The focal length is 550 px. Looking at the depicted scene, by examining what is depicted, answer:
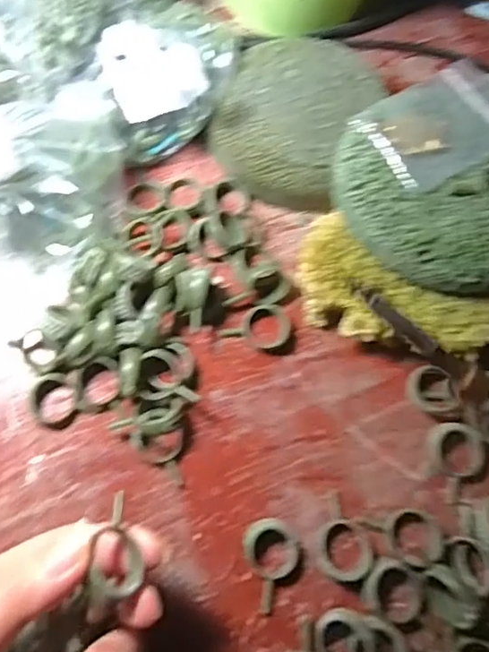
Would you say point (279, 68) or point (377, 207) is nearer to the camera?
point (377, 207)

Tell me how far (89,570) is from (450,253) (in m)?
0.196

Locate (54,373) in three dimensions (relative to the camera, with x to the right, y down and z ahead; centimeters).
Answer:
(-9.7, 2.3, 28.0)

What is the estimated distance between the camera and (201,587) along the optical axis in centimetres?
27.4

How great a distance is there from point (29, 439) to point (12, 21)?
210 mm

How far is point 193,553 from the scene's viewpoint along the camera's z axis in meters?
0.277

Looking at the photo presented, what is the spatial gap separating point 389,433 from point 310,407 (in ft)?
0.129

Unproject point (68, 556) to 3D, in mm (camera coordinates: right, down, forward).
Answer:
(-62, 77, 202)

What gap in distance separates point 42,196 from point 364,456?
0.205m

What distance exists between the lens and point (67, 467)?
27.6cm

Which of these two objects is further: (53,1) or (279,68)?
(279,68)

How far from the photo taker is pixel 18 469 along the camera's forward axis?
27.2 cm

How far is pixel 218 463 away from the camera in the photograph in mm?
288

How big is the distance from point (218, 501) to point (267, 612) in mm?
47

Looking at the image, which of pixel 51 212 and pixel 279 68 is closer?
pixel 51 212

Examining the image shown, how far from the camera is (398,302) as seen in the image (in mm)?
282

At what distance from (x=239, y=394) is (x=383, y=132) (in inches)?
5.86

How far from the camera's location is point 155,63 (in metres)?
0.284

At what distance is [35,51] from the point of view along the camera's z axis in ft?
0.826

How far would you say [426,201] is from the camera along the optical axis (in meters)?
0.264

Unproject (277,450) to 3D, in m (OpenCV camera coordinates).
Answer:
(0.014, 0.058, 0.293)
